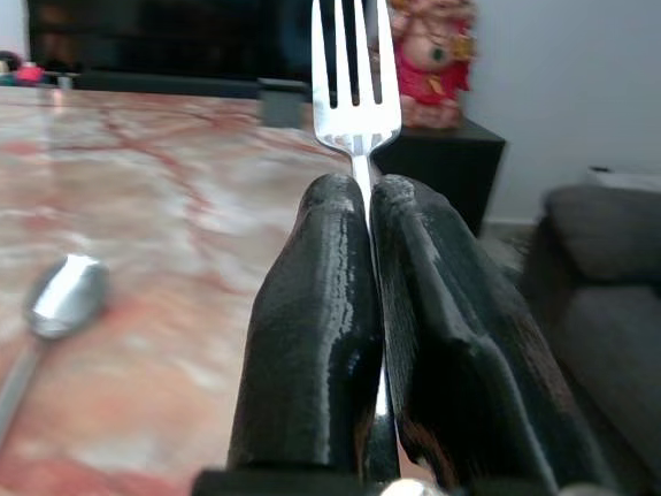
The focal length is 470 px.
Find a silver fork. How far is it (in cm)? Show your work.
Location: (351, 128)
Opposite edges: (314, 111), (399, 102)
Apparent size = √((399 - 314)² + (111 - 102)²) = 85 px
Real size ≈ 2.3 cm
Depth = focal length · real size / apparent size = 470 · 2.3 / 85 = 12.7 cm
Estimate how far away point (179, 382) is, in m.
0.219
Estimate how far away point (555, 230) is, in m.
0.989
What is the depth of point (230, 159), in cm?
52.5
